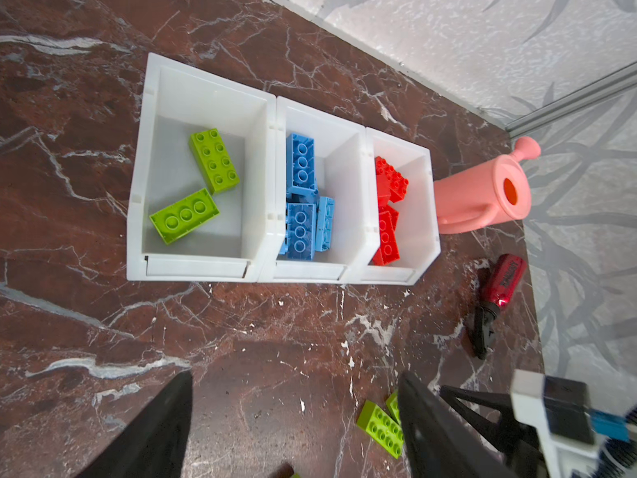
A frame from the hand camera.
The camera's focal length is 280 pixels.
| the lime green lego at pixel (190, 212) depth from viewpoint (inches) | 11.6 |
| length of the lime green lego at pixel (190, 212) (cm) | 6.4 |
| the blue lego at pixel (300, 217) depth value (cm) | 33.3 |
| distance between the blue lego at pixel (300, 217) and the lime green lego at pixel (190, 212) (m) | 0.124 |
